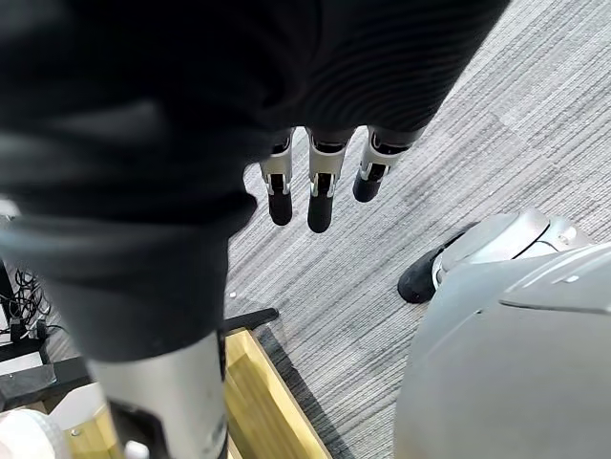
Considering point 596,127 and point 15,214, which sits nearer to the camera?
point 15,214

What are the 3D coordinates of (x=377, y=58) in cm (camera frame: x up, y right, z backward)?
(3.9, 1.7, -6.0)

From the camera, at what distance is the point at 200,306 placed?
6.2 centimetres

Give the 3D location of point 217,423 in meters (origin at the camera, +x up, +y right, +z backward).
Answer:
(-0.047, -0.021, -0.075)

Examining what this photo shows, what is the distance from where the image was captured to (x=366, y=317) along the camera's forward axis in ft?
1.82

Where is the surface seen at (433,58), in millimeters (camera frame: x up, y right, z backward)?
(41, 30, -62)

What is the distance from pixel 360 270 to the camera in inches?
22.27

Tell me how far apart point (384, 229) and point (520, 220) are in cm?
28.5

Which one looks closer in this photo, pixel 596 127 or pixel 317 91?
pixel 317 91

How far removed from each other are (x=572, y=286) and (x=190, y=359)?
127 mm

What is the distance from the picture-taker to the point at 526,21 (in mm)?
483

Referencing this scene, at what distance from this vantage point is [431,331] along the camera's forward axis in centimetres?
15.8

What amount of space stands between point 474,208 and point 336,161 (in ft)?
1.50

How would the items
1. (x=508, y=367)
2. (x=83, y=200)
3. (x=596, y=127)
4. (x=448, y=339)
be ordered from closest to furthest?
(x=83, y=200), (x=508, y=367), (x=448, y=339), (x=596, y=127)

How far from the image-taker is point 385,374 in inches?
21.06

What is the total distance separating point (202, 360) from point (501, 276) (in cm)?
15.3

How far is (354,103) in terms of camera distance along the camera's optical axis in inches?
2.91

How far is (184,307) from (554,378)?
0.331 feet

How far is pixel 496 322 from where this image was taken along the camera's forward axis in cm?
11.7

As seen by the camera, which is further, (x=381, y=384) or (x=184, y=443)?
(x=381, y=384)

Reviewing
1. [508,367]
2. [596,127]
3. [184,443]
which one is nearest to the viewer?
[184,443]

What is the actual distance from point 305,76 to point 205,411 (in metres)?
0.08

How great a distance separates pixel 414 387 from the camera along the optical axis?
0.13 metres
